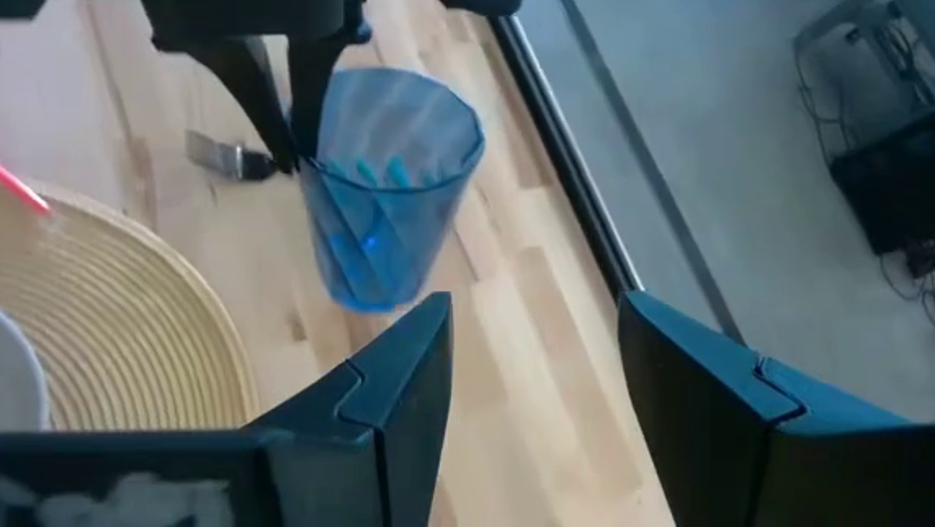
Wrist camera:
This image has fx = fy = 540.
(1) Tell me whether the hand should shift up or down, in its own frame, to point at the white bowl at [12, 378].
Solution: down
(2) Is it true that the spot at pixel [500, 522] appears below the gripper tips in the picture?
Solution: yes
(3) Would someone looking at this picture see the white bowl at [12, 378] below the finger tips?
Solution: yes
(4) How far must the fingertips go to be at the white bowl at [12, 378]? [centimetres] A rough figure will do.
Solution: 30
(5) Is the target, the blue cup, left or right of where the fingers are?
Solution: left
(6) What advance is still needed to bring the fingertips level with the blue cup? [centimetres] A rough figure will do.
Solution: 16
